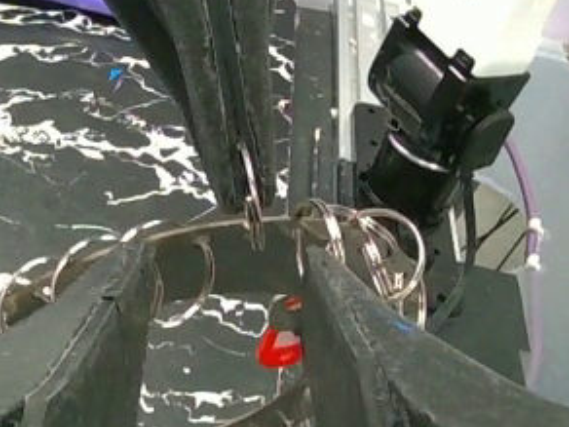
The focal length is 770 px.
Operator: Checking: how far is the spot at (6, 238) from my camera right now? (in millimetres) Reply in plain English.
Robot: The estimated depth of the spot at (6, 238) from the camera is 459mm.
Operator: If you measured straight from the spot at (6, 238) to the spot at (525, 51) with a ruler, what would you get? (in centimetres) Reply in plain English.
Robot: Straight-line distance, the spot at (6, 238) to the spot at (525, 51): 32.9cm.
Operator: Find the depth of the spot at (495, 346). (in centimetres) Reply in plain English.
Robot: The range from the camera to the spot at (495, 346) is 50.2cm.
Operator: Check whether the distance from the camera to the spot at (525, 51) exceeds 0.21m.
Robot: Yes
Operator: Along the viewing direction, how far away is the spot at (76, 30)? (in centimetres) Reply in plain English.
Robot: The spot at (76, 30) appears at a camera distance of 61.8cm.
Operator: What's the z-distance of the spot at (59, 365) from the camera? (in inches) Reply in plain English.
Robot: The distance between the lens and the spot at (59, 365) is 3.3in.
